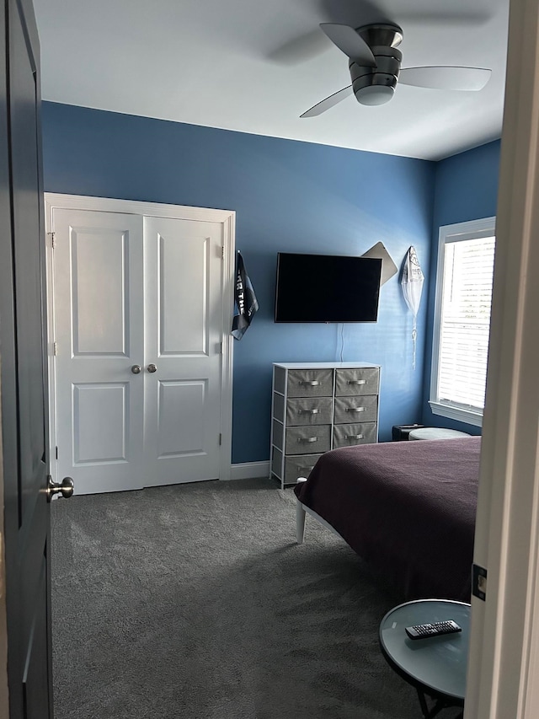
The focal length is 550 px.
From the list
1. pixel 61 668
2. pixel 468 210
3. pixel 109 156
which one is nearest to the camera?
pixel 61 668

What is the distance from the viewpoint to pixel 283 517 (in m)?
3.73

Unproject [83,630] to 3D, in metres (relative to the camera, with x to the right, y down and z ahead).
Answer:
(-0.82, 1.19, 2.42)

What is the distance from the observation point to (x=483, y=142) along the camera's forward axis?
4.32 metres

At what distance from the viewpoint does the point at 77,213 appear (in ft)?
12.5

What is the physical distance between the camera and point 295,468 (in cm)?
429

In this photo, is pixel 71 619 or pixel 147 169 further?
pixel 147 169

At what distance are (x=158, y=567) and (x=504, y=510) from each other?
2.49 m

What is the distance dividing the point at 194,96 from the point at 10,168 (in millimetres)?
2984

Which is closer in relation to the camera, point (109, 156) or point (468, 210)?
point (109, 156)

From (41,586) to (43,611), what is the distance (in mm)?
83

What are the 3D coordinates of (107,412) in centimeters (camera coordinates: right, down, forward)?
(-119, 39, 405)

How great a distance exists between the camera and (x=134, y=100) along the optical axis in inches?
143

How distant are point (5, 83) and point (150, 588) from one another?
2.50 m

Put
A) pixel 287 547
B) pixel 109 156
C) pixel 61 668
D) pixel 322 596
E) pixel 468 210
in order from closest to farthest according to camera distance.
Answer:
1. pixel 61 668
2. pixel 322 596
3. pixel 287 547
4. pixel 109 156
5. pixel 468 210

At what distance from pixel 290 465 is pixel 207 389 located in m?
0.88

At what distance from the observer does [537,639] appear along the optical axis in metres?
0.86

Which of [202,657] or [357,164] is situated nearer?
[202,657]

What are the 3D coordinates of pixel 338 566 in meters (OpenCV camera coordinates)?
(0.38, 1.15, 3.04)

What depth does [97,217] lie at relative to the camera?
388 centimetres

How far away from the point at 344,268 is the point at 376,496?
7.68 feet

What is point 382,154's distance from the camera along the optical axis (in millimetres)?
4746

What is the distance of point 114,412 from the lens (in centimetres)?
407
